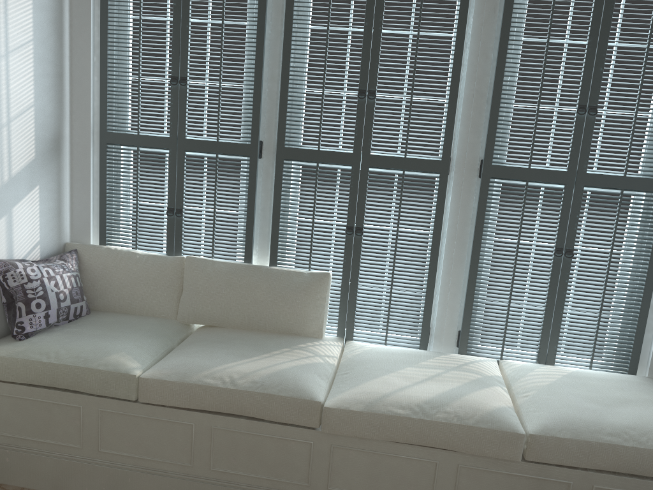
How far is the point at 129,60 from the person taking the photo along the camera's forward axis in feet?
9.72

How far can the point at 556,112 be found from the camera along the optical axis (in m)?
2.70

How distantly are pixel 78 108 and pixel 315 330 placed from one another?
172cm

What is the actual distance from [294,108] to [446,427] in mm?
1643

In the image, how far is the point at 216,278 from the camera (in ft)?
9.53

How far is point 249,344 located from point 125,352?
55 centimetres

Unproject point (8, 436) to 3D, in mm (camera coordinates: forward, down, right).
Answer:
(2503, 848, -1407)

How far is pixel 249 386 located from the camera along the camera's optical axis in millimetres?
2308

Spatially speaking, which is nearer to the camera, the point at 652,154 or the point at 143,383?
the point at 143,383

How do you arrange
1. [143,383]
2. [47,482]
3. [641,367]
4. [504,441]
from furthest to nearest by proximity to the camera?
[641,367], [47,482], [143,383], [504,441]

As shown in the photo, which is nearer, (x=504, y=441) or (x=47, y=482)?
(x=504, y=441)

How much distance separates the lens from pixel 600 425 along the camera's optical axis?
219cm

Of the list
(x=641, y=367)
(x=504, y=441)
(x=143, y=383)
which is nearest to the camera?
(x=504, y=441)

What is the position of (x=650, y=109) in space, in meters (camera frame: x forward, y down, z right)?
(2.57, -0.61, 1.47)

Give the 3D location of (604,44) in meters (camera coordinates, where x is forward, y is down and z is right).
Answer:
(2.55, -0.90, 1.25)

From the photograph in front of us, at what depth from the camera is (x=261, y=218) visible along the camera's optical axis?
2987 millimetres

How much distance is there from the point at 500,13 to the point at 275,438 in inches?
85.0

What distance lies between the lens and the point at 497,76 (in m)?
2.64

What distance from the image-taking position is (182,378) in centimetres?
234

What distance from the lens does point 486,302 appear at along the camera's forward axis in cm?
284

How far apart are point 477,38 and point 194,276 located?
5.98 feet

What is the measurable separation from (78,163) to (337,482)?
211cm

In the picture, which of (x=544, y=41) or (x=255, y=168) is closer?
(x=544, y=41)
